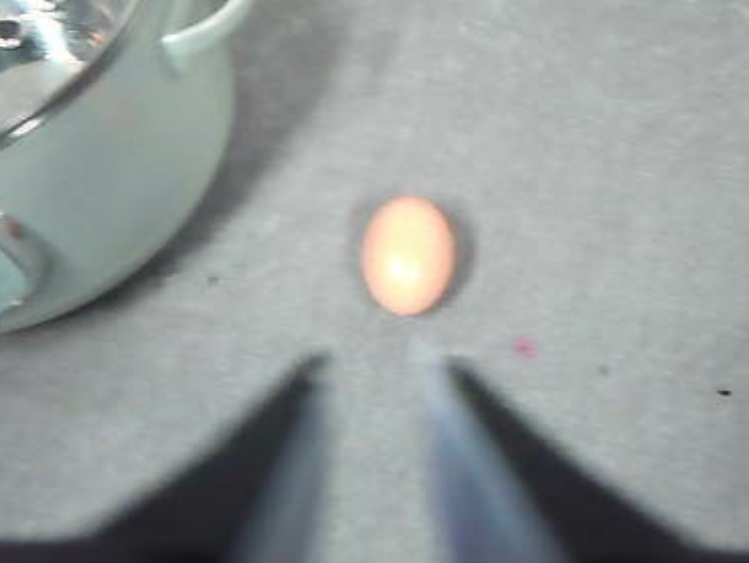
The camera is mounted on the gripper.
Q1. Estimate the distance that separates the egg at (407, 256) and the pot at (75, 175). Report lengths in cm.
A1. From the egg at (407, 256) to the pot at (75, 175) it is 14.8 cm.

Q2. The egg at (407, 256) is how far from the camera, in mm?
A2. In this image, the depth of the egg at (407, 256) is roughly 416 mm.

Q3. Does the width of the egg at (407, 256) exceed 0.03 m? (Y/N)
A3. Y.

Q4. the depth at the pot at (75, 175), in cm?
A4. The pot at (75, 175) appears at a camera distance of 37.7 cm.

